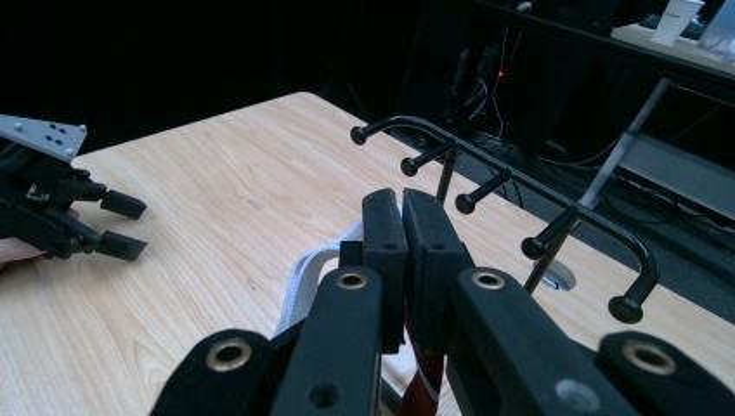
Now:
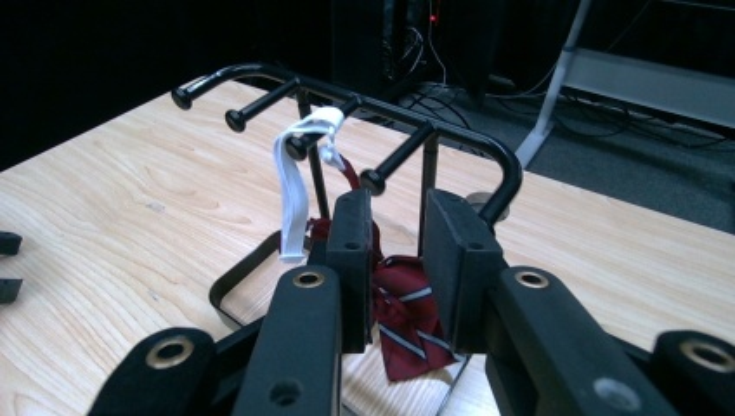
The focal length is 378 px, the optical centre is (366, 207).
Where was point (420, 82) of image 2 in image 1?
[476, 131]
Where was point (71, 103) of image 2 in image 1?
[164, 85]
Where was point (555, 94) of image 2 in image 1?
[609, 172]
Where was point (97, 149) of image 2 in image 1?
[207, 140]
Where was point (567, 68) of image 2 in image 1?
[626, 150]
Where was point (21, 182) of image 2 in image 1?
[142, 155]
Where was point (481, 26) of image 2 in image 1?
[548, 93]
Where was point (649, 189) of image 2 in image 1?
[688, 287]
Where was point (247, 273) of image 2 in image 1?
hidden
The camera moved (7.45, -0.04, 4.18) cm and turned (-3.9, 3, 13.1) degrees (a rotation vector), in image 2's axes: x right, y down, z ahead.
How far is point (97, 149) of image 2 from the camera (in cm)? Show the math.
In image 1: (207, 140)
Lens distortion: small
Without the rotation = (207, 140) rotated by (3.9, -3, -13.1) degrees = (167, 153)
Parallax in x = 167 - 97 = 70 px
Pixels from centre = 167 - 366 = -199 px
Depth = (focal length * move right - pixels from centre * move ahead) / parallax = (378 * 7.45 - (-199) * 4.18) / 70 = (2816.1 - (-831.82)) / 70 = 3647.92 / 70 = 52.1 cm
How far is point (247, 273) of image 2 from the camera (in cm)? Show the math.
In image 1: hidden, so can't triangulate
Depth: about 33.7 cm
